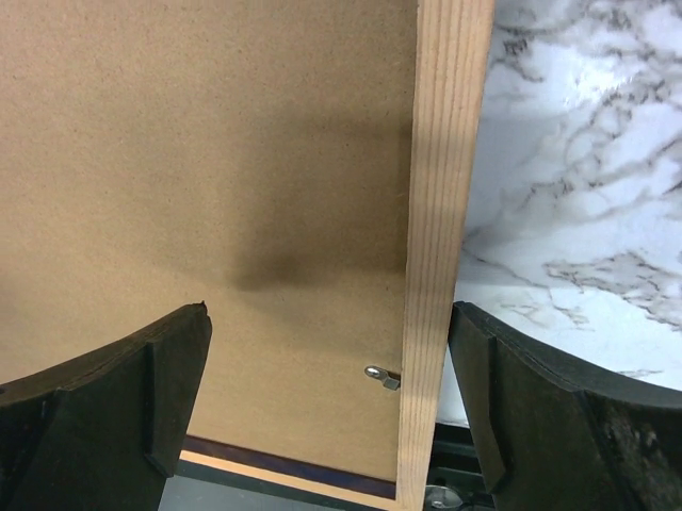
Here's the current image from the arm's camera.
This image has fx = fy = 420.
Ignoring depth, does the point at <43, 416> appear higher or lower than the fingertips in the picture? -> lower
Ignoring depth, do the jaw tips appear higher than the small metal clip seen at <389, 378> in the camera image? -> yes
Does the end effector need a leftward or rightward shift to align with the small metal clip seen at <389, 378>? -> right
